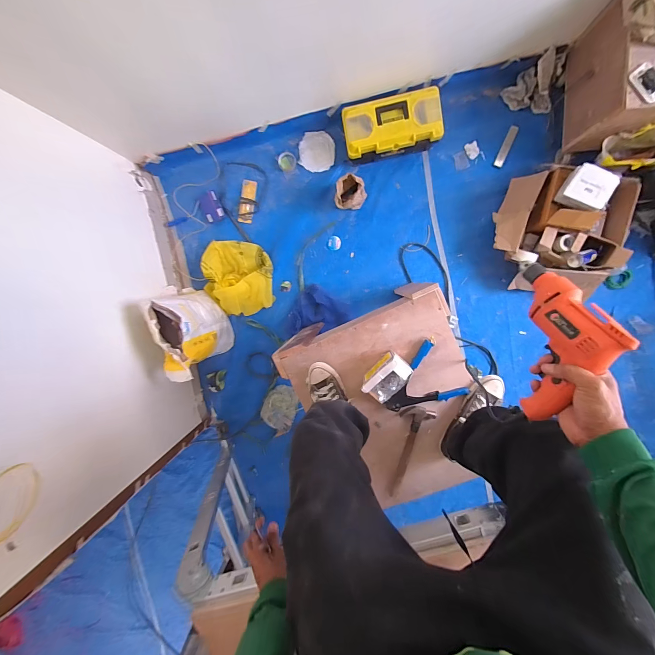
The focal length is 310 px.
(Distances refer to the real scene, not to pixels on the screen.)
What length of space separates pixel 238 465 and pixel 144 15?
184.9cm

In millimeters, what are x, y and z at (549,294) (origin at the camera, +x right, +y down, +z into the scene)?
(348, -52, 491)

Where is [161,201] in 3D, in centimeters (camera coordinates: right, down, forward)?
(-79.4, -60.1, 149.8)

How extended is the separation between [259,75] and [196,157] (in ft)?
1.40

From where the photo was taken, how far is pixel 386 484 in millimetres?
1000

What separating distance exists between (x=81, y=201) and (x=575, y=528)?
1672mm

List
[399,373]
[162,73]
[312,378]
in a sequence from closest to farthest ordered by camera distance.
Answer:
1. [399,373]
2. [312,378]
3. [162,73]

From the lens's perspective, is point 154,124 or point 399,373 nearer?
point 399,373

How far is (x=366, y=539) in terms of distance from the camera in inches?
17.24

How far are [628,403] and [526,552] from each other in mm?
1489

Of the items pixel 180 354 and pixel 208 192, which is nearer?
pixel 180 354

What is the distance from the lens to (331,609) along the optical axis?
403mm

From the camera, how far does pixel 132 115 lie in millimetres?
1195

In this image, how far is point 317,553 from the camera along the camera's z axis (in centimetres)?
43.4

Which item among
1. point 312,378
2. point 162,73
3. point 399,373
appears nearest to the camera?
point 399,373

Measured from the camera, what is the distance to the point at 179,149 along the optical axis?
53.07 inches

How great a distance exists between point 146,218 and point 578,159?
6.055ft

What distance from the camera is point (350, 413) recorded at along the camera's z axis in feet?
2.79

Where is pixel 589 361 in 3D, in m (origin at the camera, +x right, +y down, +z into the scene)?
(0.366, 0.047, 0.437)

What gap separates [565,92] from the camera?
1236mm

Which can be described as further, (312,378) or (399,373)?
(312,378)

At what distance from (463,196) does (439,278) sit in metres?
0.38

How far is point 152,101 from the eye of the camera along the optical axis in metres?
1.19
